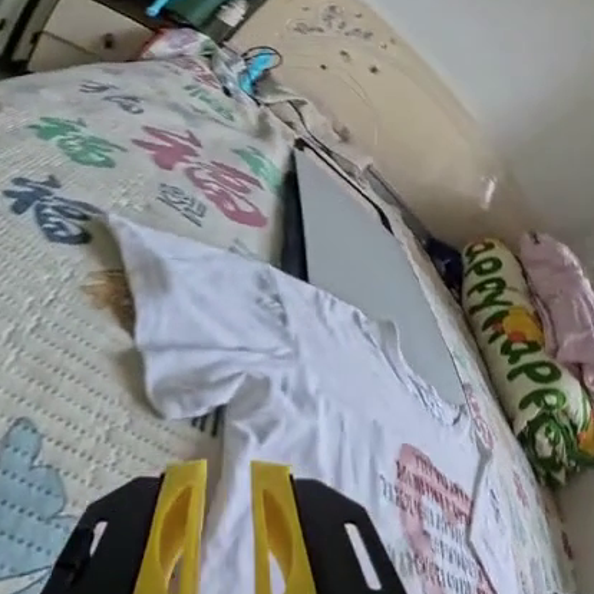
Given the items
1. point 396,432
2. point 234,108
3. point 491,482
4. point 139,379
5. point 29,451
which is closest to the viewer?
point 29,451

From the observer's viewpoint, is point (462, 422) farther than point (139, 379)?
Yes

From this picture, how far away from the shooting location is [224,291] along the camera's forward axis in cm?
55.4

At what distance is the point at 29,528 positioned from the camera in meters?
0.192

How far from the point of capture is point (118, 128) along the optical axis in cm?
72.4

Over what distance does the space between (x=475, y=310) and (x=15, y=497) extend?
2.558m

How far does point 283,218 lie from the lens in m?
0.968

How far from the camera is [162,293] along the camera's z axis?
448mm

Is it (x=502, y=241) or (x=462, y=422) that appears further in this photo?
(x=502, y=241)

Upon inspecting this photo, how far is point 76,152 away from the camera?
1.847ft

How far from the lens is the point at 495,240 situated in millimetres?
2781

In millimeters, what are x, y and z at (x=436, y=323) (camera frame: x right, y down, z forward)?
(494, 70, 1428)

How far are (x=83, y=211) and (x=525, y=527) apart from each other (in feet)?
4.827

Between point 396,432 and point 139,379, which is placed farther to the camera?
point 396,432

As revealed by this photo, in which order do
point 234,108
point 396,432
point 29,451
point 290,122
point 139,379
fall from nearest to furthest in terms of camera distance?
point 29,451, point 139,379, point 396,432, point 234,108, point 290,122

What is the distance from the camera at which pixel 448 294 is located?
249.8cm

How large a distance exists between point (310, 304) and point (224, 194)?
0.999 ft

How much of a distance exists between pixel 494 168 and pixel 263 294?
2903 mm

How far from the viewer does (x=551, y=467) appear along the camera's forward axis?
1929mm

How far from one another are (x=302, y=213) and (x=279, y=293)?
0.464m

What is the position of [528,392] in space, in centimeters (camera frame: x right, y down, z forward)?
(114.2, 36.8, 180.5)

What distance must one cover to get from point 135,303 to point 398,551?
16.68 inches

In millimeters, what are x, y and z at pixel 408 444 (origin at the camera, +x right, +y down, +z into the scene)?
(188, 227, 625)
